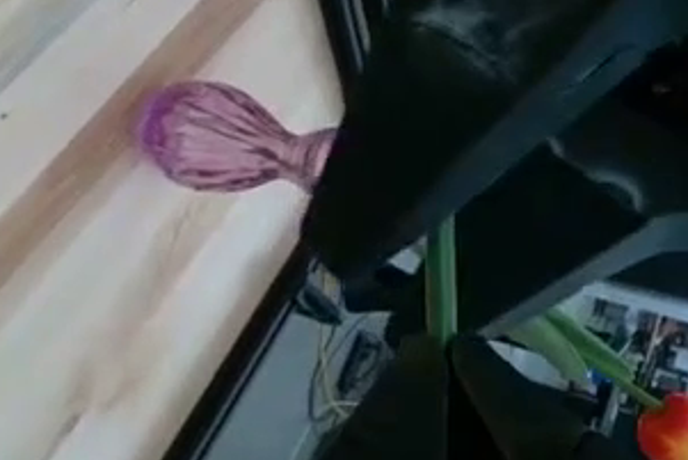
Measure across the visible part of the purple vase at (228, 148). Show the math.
Real span ≈ 5.4 cm
Edge pixels: (211, 190), (249, 98)
Span in pixels = √((249 - 211)² + (190 - 98)²) = 100 px
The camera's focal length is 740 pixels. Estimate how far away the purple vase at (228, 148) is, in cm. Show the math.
Depth = focal length × real span / span in pixels = 740 × 5.4 / 100 = 40.0 cm
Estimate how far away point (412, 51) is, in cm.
9.9
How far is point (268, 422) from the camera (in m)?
2.498
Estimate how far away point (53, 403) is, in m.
0.395
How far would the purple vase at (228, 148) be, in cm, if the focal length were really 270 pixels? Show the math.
Depth = focal length × real span / span in pixels = 270 × 5.4 / 100 = 14.6 cm
